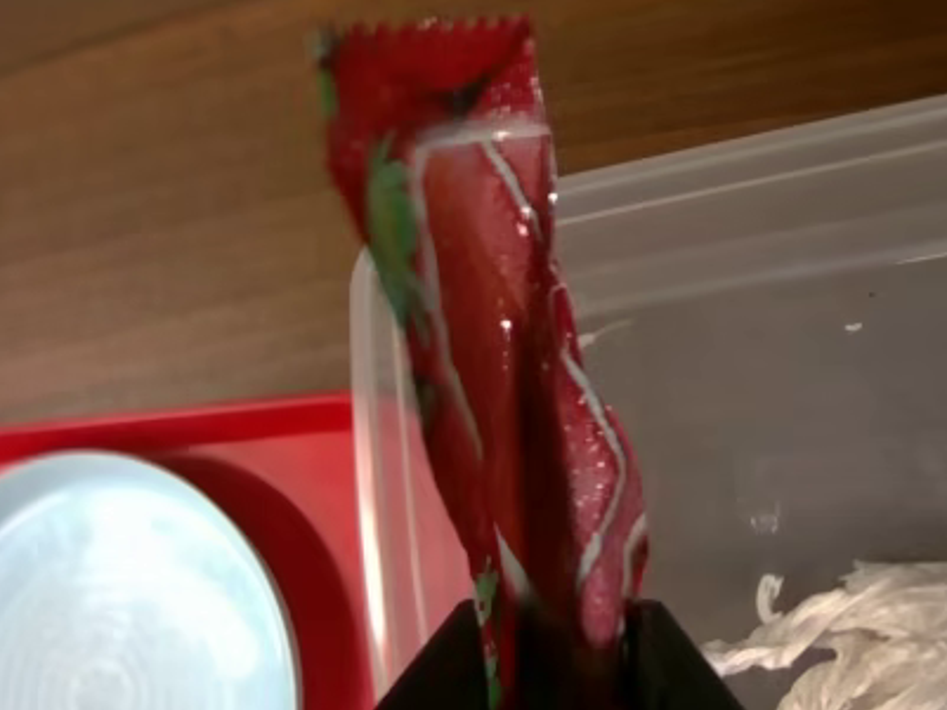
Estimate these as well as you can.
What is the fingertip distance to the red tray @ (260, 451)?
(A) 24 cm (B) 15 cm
(A)
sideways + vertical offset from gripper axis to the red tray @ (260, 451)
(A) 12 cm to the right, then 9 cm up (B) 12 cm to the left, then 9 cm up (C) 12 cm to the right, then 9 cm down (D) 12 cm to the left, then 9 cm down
(D)
